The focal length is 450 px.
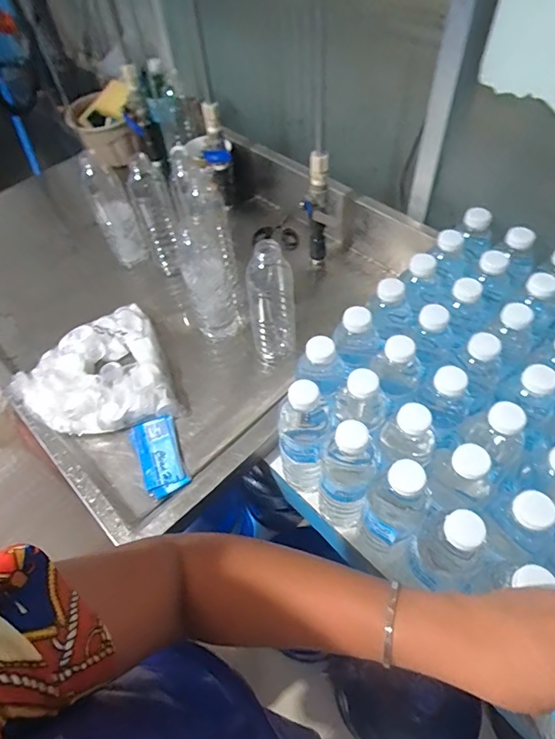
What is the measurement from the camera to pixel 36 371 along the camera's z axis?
0.665 meters

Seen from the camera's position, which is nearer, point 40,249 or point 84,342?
point 84,342

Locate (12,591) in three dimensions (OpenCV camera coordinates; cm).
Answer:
(-13.7, 11.5, 23.3)

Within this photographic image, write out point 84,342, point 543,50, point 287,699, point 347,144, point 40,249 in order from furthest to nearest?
1. point 40,249
2. point 287,699
3. point 347,144
4. point 84,342
5. point 543,50

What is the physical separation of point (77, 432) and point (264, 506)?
0.634 m

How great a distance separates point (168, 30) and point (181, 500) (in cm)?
98.9

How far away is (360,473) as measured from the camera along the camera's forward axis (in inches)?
18.45

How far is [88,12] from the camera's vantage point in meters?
1.191

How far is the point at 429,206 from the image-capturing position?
2.284 feet

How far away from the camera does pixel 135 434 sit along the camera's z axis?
0.616 m

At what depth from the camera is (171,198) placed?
0.738 m

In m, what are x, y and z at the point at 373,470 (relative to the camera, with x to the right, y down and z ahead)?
(0.099, 0.105, 0.465)

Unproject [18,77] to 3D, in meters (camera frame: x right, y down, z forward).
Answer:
(-0.638, -0.720, 1.108)

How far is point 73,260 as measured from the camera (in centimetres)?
140.3

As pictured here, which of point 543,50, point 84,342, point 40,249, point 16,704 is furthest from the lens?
point 40,249

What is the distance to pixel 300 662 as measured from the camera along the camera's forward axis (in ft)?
3.755

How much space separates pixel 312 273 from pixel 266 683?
40.71 inches

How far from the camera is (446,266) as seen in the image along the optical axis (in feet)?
1.924

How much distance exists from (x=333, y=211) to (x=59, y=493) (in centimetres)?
86.3

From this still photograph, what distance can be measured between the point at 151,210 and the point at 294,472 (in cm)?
48.1

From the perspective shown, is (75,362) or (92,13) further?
(92,13)

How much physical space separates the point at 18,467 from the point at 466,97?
3.350 ft

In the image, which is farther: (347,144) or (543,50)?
(347,144)
